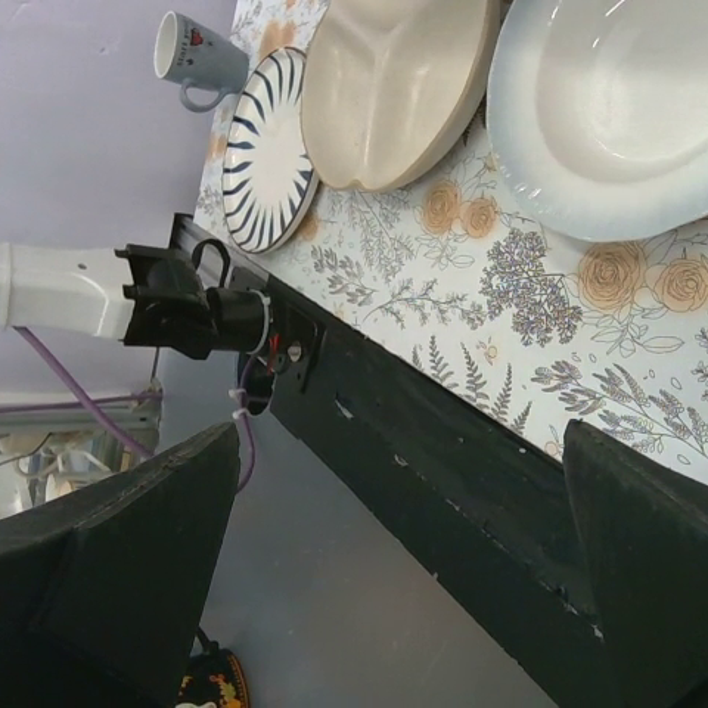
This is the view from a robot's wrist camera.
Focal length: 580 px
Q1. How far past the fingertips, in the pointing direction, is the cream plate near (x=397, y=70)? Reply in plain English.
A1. Close to 34.2 centimeters.

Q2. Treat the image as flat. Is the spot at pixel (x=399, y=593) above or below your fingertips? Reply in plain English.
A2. The spot at pixel (x=399, y=593) appears below the fingertips in the image.

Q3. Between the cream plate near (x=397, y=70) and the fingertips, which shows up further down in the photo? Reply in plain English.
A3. In the photo, the fingertips appear further down.

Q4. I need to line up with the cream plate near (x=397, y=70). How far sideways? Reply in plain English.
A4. About 0.6 centimeters left, I think.

